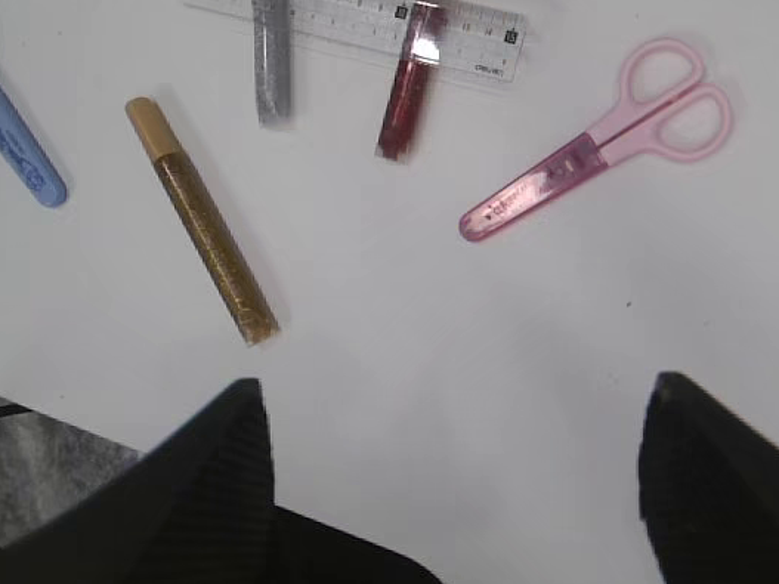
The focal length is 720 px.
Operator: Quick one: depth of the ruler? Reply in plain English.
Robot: About 32.4 centimeters from the camera.
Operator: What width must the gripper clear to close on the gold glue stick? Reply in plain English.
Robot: Something like 1.7 centimeters.
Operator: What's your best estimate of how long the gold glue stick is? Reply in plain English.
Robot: About 13.0 centimeters.
